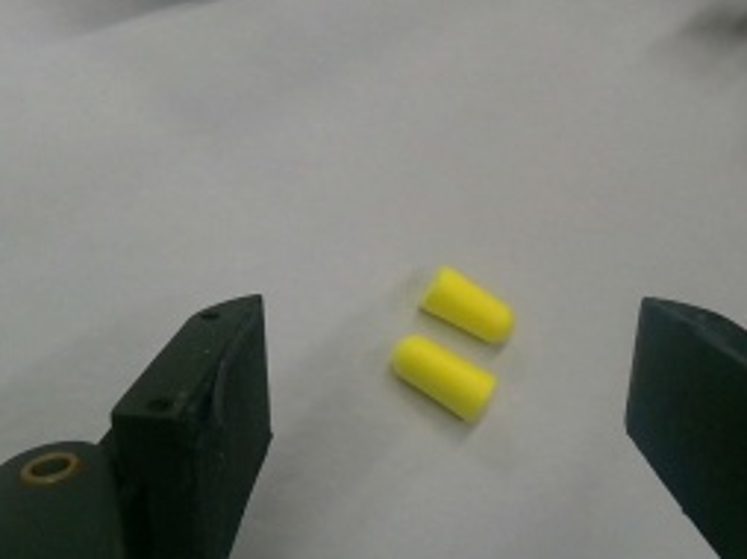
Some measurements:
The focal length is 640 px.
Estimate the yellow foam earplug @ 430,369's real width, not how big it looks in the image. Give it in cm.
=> That'd be about 1.1 cm.
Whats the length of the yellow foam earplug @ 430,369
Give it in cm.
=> 2.5 cm, roughly.
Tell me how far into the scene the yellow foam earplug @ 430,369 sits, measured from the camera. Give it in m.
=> Its depth is about 0.151 m.
